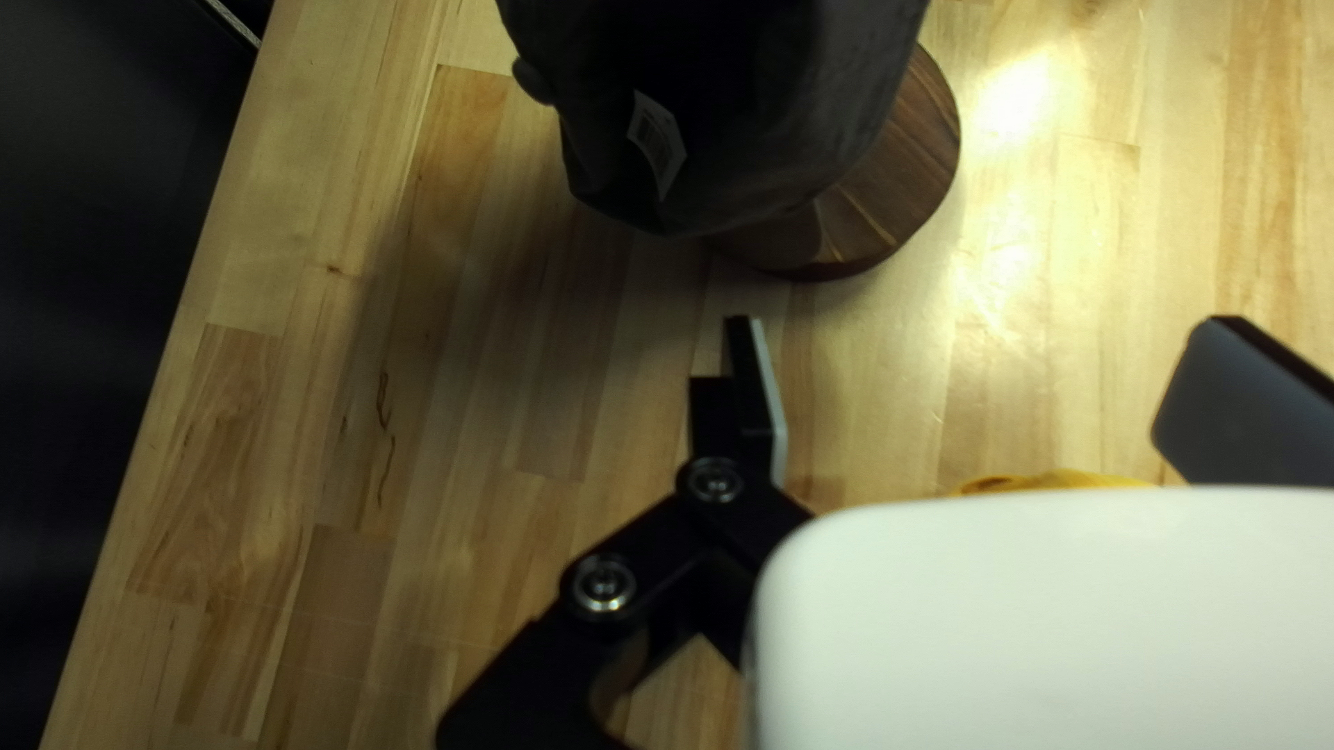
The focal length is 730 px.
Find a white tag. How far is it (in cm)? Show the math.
Pixel: (655, 134)
Endpoints: (634, 94), (676, 176)
Size in the image = √((676 - 634)² + (176 - 94)²) = 92 px
Physical size ≈ 3.0 cm
Distance = focal length × physical size / size in the image = 730 × 3.0 / 92 = 23.8 cm
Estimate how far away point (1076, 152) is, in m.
0.417
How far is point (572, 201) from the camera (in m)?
0.422
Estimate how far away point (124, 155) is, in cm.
42.9
